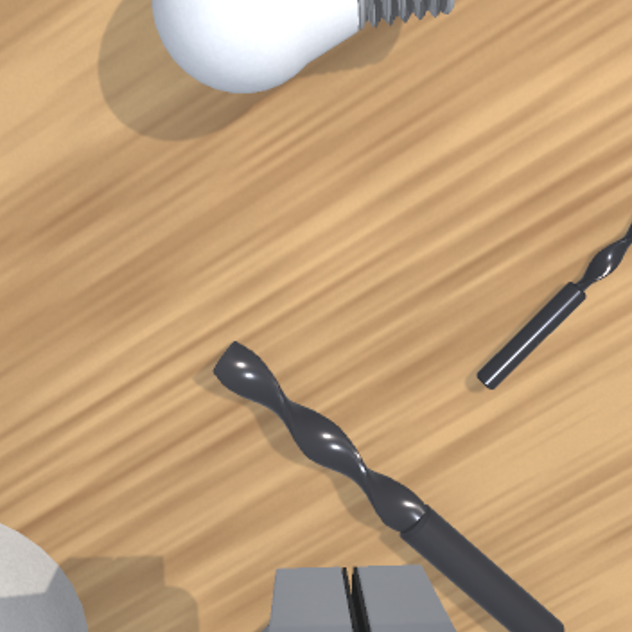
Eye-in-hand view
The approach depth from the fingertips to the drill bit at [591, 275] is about 66 mm.
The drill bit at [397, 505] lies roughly 69 mm from the fingertips.
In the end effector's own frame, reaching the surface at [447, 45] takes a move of 26 mm to the right, 77 mm up and 71 mm forward.
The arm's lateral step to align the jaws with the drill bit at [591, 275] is 57 mm to the right.
